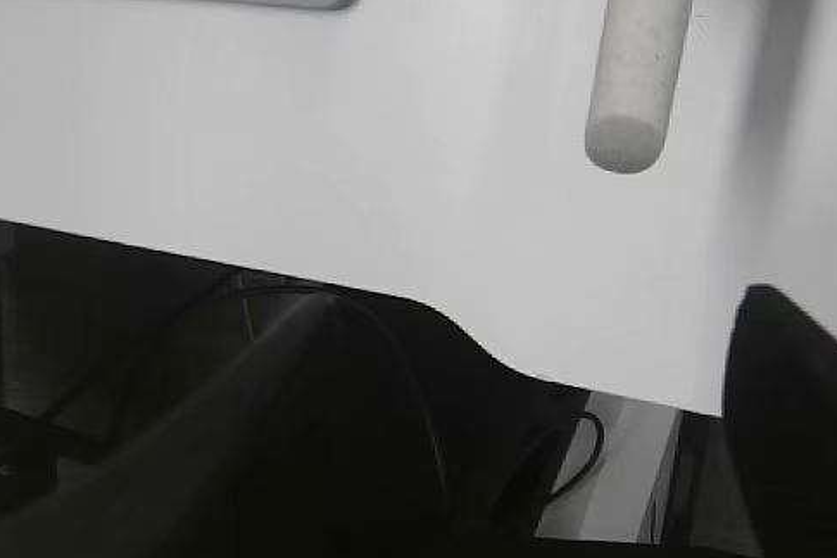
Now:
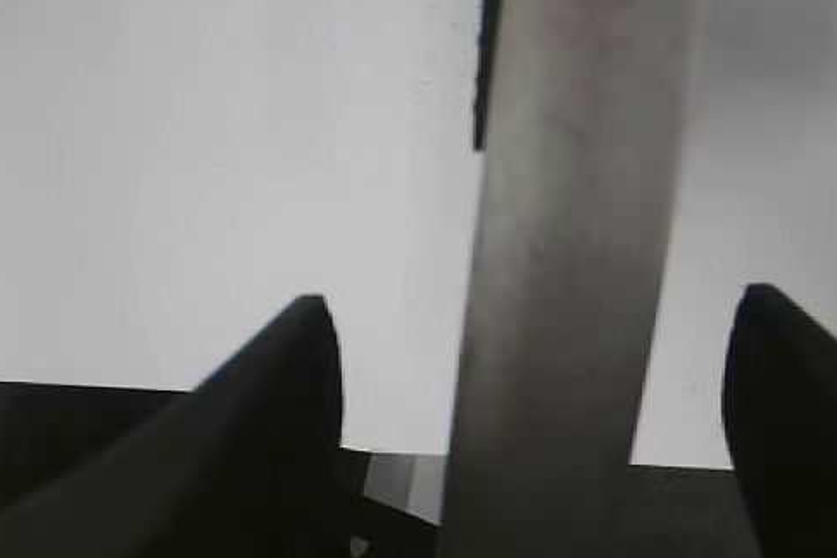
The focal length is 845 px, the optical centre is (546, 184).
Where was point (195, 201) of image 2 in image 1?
[454, 137]
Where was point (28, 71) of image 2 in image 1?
[377, 39]
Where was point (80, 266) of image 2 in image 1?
[371, 184]
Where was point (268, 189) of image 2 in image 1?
[501, 130]
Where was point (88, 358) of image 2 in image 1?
[358, 262]
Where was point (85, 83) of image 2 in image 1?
[407, 48]
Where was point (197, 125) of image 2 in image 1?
[466, 80]
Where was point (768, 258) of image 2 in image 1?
out of view
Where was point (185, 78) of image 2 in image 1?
[465, 46]
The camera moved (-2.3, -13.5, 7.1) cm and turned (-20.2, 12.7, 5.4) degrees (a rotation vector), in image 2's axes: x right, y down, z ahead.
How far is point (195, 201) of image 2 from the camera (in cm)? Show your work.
Same point in image 1: (454, 137)
Lens distortion: small
Without the rotation = (454, 137) rotated by (20.2, -12.7, -5.4) degrees = (217, -173)
Parallax in y = -173 - 201 = -374 px
Pixels from centre = -173 - 184 = -357 px
Depth = (focal length × move down - pixels from centre × move ahead) / parallax = (845 × (-13.5) - (-357) × 7.1) / (-374) = (-11407.5 - (-2534.7)) / (-374) = -8872.8 / (-374) = 23.7 cm
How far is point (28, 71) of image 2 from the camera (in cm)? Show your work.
Same point in image 1: (377, 39)
Lens distortion: small
Without the rotation = (377, 39) rotated by (20.2, -12.7, -5.4) degrees = (95, -300)
Parallax in y = -300 - 71 = -371 px
Pixels from centre = -300 - 184 = -484 px
Depth = (focal length × move down - pixels from centre × move ahead) / parallax = (845 × (-13.5) - (-484) × 7.1) / (-371) = (-11407.5 - (-3436.4)) / (-371) = -7971.1 / (-371) = 21.5 cm
